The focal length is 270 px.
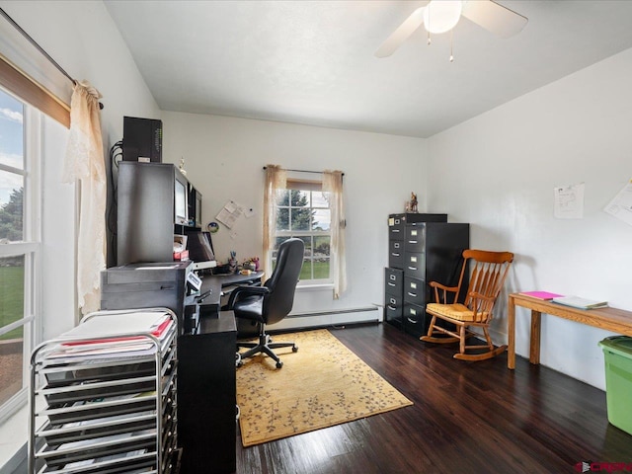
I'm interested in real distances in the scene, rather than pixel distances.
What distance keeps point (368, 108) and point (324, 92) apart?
2.03ft

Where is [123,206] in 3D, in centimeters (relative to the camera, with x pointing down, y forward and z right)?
(-17, 159, -111)

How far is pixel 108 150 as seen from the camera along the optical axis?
5.64ft

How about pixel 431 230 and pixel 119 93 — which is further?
pixel 431 230

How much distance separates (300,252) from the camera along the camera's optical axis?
2.47 m

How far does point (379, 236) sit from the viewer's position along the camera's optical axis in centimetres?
391

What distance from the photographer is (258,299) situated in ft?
9.16

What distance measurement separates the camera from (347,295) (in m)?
3.77

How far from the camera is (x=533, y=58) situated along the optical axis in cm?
215

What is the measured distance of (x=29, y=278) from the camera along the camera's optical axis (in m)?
1.22

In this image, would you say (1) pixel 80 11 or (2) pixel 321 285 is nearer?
(1) pixel 80 11

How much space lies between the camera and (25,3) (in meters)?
1.01

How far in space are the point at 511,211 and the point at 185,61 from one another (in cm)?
338

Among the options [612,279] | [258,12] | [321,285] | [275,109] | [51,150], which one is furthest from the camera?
[321,285]

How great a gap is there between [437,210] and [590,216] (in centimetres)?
173

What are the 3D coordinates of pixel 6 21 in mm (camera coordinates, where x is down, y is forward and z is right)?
(-715, 910, -1026)

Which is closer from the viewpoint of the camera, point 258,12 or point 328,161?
point 258,12

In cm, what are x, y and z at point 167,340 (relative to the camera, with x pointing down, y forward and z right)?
(40, 107, -58)

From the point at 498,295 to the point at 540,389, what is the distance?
102 centimetres

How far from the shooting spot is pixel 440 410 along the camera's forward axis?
190 centimetres

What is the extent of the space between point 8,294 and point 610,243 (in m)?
3.67

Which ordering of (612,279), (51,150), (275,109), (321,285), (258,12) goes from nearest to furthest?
(51,150) < (258,12) < (612,279) < (275,109) < (321,285)

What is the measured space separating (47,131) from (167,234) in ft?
2.29
